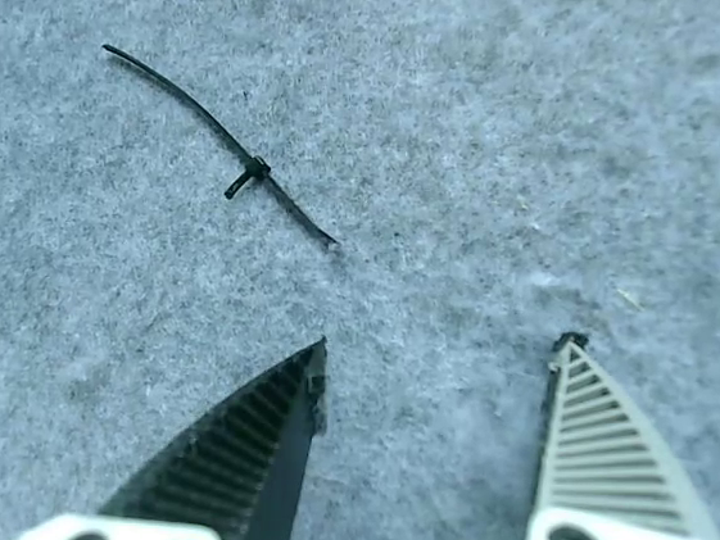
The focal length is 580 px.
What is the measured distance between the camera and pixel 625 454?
92 millimetres

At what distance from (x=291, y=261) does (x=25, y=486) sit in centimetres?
10.3

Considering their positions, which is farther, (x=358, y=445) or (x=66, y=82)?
(x=66, y=82)

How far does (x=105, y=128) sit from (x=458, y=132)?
11.3 centimetres

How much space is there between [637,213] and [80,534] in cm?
11.8

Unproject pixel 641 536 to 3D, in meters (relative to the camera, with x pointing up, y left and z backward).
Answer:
(-0.034, -0.036, -0.075)

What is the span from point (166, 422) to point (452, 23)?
0.128 m

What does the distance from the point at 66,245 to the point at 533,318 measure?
140mm

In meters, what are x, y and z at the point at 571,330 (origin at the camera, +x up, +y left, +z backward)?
(-0.013, -0.045, -0.125)

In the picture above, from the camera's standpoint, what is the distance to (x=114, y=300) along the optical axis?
16.7 cm

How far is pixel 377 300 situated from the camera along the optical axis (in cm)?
14.1

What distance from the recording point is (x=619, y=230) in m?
0.126

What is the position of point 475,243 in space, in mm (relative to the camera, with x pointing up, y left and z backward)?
(6, -27, -136)

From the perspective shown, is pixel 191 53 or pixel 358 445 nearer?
pixel 358 445

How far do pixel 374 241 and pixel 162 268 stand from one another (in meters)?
0.064

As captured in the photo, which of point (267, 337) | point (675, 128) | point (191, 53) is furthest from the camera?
point (191, 53)

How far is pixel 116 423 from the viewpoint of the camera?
6.25 inches

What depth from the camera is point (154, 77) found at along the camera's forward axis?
0.591 ft

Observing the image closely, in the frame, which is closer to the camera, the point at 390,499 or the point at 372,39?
the point at 390,499

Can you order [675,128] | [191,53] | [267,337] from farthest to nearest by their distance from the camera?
[191,53] > [267,337] > [675,128]

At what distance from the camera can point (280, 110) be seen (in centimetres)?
16.1

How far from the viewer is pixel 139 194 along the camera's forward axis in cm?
17.3

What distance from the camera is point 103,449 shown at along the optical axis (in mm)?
159
